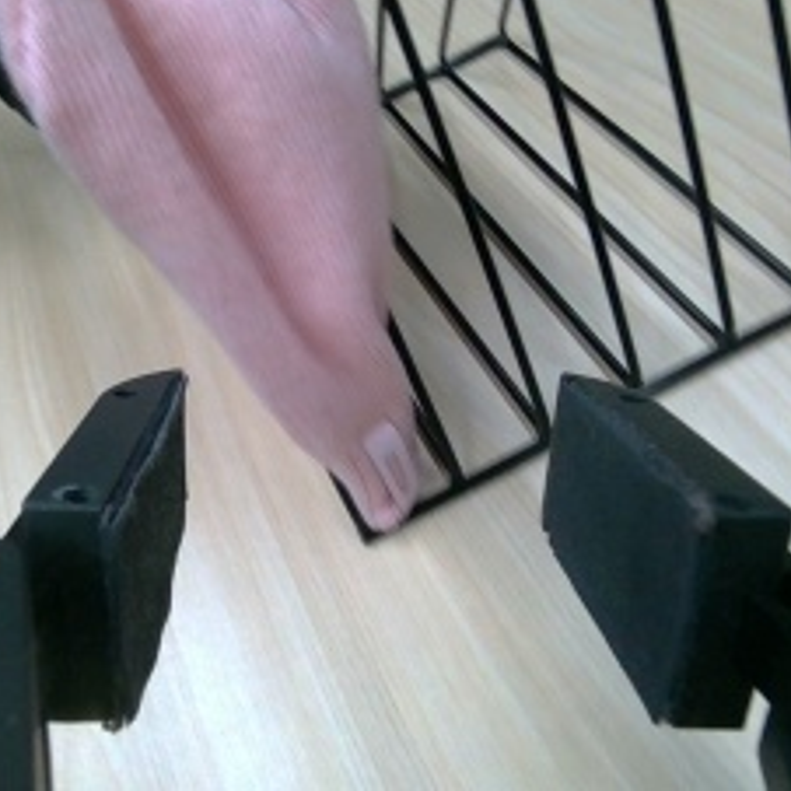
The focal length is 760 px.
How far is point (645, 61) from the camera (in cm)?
31.7
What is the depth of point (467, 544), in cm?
22.6
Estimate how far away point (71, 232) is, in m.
0.357
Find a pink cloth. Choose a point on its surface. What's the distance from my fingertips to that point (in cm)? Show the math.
Where the fingertips would meet: pixel (353, 415), depth ≈ 11.2 cm
Pink cloth: pixel (183, 54), depth ≈ 14.8 cm
Ahead = object depth - fingertip depth = 14.8 - 11.2 = 3.6 cm
Right of the fingertips ≈ -3.0 cm
Down from the fingertips ≈ -6.8 cm
Total distance = √(ahead² + right² + down²) = √(3.6² + (-3.0)² + (-6.8)²) = 8.3 cm
